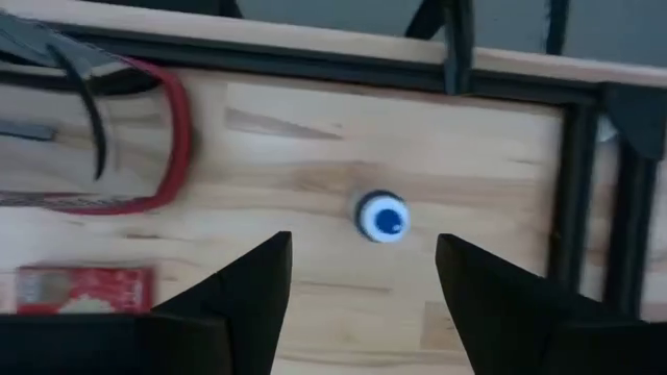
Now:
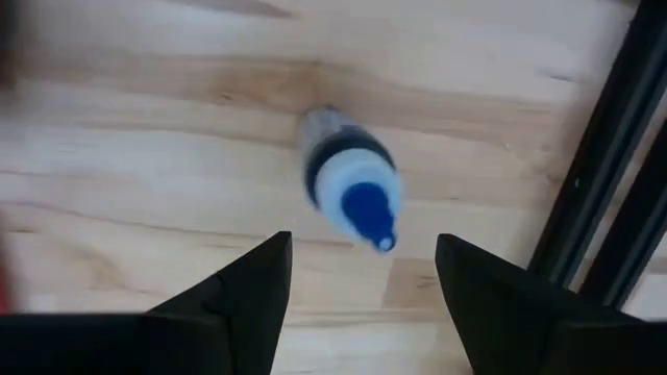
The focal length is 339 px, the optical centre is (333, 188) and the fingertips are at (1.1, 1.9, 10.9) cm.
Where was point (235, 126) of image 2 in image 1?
[306, 205]
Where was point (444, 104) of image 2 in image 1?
[443, 183]
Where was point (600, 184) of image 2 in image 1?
[575, 234]
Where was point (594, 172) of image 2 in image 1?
[567, 225]
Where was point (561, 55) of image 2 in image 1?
[520, 148]
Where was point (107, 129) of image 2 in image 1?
[231, 210]
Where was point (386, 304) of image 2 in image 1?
[423, 345]
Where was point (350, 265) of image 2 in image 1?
[390, 307]
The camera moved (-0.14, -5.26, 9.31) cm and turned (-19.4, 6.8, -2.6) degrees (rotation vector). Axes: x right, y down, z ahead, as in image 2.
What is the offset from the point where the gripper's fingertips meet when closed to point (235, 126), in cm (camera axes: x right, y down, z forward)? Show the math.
Same point in image 1: (306, 205)
Lens distortion: small
With the camera's turn undone = (306, 205) rotated by (19.4, -6.8, 2.6) degrees = (264, 84)
Disparity in y = 84 − 126 = -42 px
Pixels from centre = 84 − 188 = -104 px
Depth = (focal length × move down − pixels from centre × move ahead) ÷ disparity = (339 × (-5.26) − (-104) × 9.31) ÷ (-42) = (-1783.14 − (-968.24)) ÷ (-42) = -814.9 ÷ (-42) = 19.4 cm
Right of the camera = (x − centre x) × depth ÷ focal length = (235 − 333) × 19.4 ÷ 339 = -5.6 cm
Down from the camera = (y − centre y) × depth ÷ focal length = (126 − 188) × 19.4 ÷ 339 = -3.5 cm
Offset = (right, down, depth) − fingertips = (-5.6, -3.5, 19.4) − (1.1, 1.9, 10.9) = (-6.7, -5.4, 8.5) cm
Would closing now pinch that exact spot? no
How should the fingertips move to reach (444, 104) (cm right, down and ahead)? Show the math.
Same point in image 1: (443, 183)
Lens distortion: small
With the camera's turn undone = (443, 183) rotated by (19.4, -6.8, 2.6) degrees = (408, 69)
Disparity in x = 408 − 444 = -36 px
Pixels from centre = 408 − 333 = 75 px
Depth = (focal length × move right − pixels from centre × move ahead) ÷ disparity = (339 × (-0.14) − 75 × 9.31) ÷ (-36) = (-47.46 − 698.25) ÷ (-36) = -745.71 ÷ (-36) = 20.7 cm
Right of the camera = (x − centre x) × depth ÷ focal length = (444 − 333) × 20.7 ÷ 339 = 6.8 cm
Down from the camera = (y − centre y) × depth ÷ focal length = (104 − 188) × 20.7 ÷ 339 = -5.1 cm
Offset = (right, down, depth) − fingertips = (6.8, -5.1, 20.7) − (1.1, 1.9, 10.9) = (5.7, -7.0, 9.8) cm
Would closing now pinch that exact spot? no
